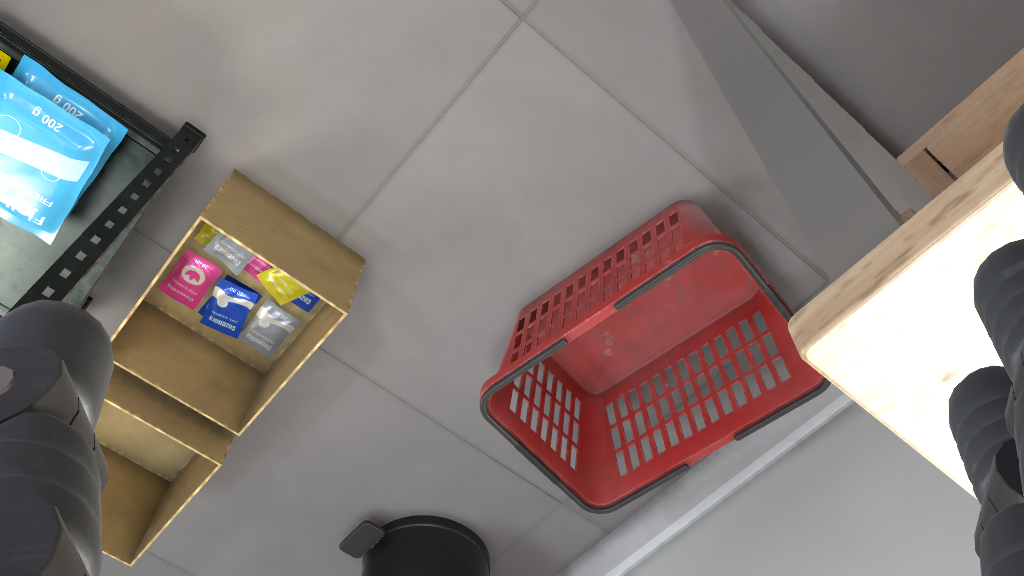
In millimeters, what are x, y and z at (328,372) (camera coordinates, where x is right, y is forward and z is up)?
(-315, 1513, -145)

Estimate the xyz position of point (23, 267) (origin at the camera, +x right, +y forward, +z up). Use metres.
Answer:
(-0.720, 1.300, 0.030)

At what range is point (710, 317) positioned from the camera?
1436mm

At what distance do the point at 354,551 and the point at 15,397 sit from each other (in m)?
1.653

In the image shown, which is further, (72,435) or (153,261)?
(153,261)

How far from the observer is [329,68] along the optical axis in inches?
48.81

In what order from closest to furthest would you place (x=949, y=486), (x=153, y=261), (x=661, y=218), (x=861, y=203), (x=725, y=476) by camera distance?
1. (x=861, y=203)
2. (x=949, y=486)
3. (x=661, y=218)
4. (x=153, y=261)
5. (x=725, y=476)

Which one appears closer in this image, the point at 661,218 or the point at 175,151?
the point at 175,151

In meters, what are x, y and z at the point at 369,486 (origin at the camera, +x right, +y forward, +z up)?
(-0.266, 1.647, -0.371)

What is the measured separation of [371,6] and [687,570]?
102.4 centimetres

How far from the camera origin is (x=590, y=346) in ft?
4.822

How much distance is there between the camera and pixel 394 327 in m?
1.463

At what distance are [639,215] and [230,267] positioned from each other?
64.5cm

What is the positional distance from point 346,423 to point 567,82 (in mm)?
726

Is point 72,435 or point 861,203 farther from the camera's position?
point 861,203

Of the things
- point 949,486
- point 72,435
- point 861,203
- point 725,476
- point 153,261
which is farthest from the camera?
point 725,476

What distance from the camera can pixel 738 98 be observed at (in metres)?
0.791

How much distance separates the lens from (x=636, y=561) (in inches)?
62.75

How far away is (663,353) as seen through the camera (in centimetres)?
147.2

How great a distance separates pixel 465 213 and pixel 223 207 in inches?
13.89

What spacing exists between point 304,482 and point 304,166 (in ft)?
2.101

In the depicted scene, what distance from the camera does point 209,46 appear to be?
1227 mm

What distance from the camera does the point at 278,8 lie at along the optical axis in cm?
119.9
